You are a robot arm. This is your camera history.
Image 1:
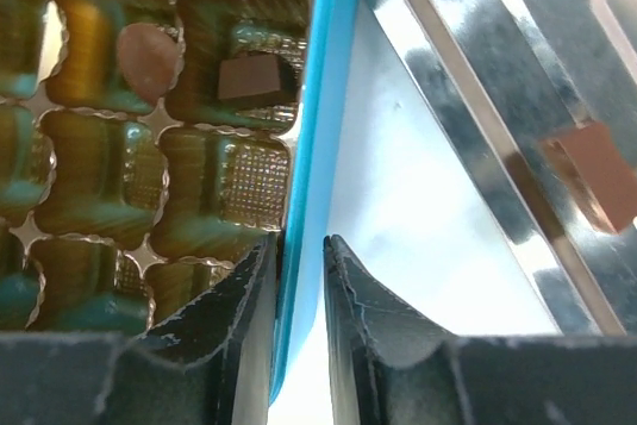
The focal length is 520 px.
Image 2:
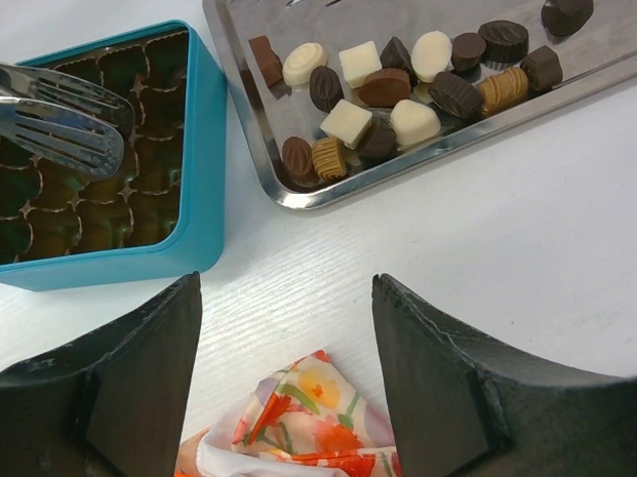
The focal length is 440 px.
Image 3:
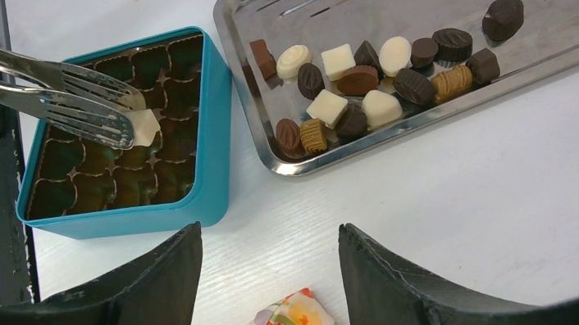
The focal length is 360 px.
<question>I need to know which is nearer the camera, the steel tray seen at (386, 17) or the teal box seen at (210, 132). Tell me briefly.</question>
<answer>The teal box is in front.</answer>
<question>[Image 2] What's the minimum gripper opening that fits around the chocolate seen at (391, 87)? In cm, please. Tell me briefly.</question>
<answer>Roughly 3.5 cm.</answer>
